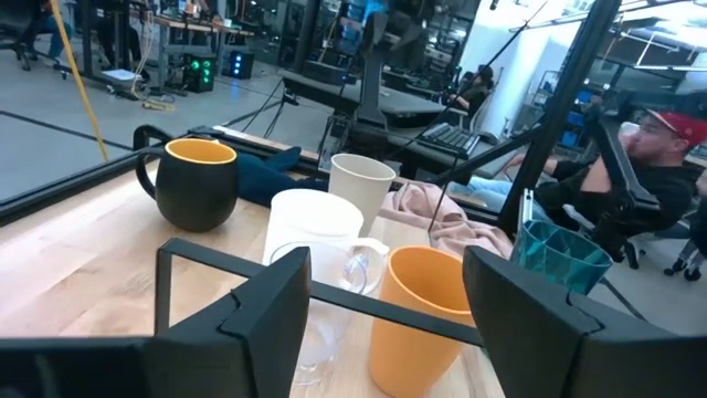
> Can you measure the cup near (371,181) to the dark mug near (192,191)? Give it in centimetres. Roughly is fine.
23 centimetres
> Give me the width of the dark mug, please. Give it in centimetres. Roughly is fine.
About 14 centimetres, judging by the image.
> I'd like the distance from the camera to the dark mug. Give it in centimetres. Roughly is fine.
Estimated at 45 centimetres.
> distance camera the cup near (371,181)
Give it in centimetres. Roughly is fine.
Maybe 40 centimetres.
